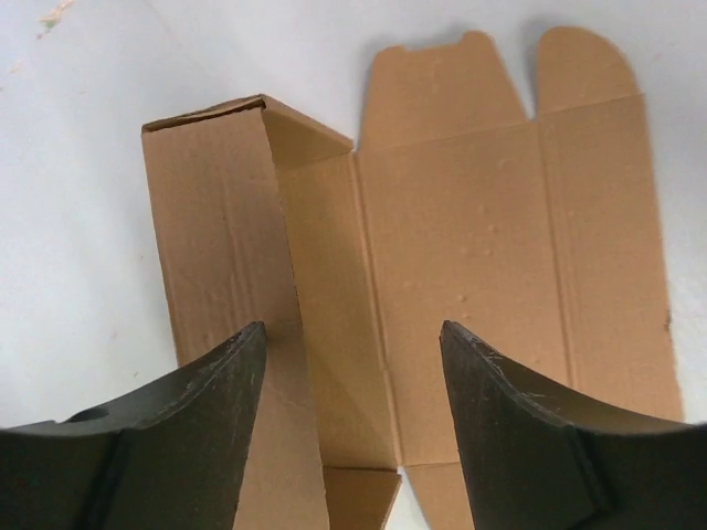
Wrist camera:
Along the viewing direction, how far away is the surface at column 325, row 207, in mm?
About 227 mm from the camera.

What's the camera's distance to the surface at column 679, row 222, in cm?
About 20.4 cm.

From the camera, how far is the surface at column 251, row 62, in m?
About 0.231 m.

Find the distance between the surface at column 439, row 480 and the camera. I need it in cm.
22.5 cm from the camera.

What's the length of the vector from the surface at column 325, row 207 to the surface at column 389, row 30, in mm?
Looks like 95 mm.

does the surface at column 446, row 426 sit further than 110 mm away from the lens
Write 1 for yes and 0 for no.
1

